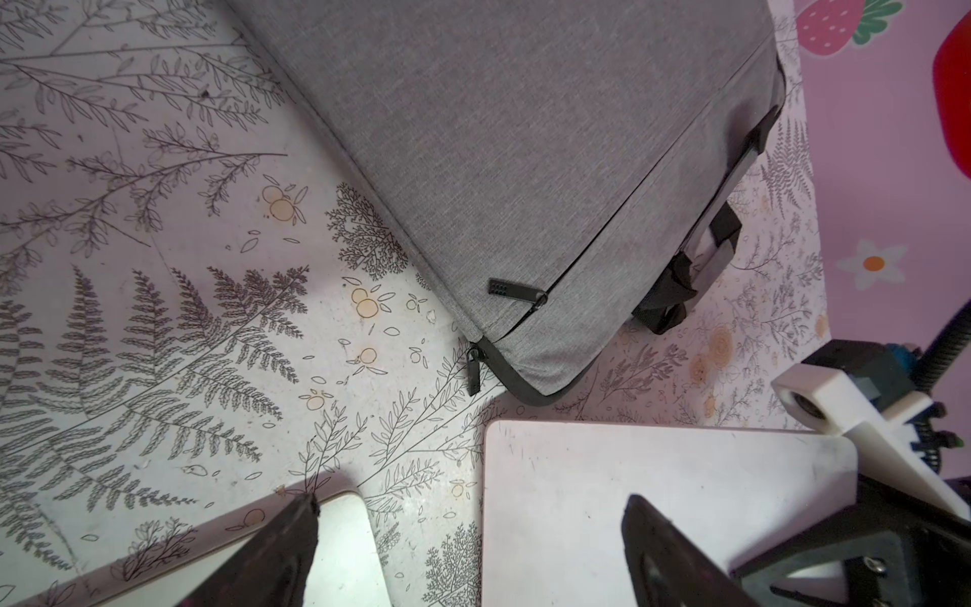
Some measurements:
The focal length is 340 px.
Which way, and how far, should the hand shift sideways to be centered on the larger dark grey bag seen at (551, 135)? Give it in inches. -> 1.7 in right
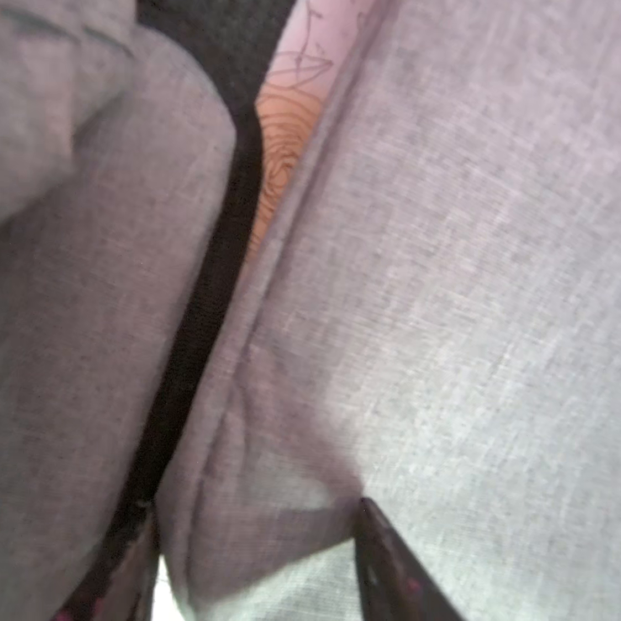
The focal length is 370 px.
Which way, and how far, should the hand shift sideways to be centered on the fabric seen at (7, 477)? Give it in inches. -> 2.1 in left
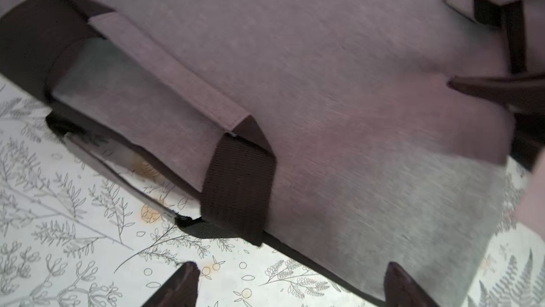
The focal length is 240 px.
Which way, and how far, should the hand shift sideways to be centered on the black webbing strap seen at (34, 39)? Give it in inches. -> 5.6 in left
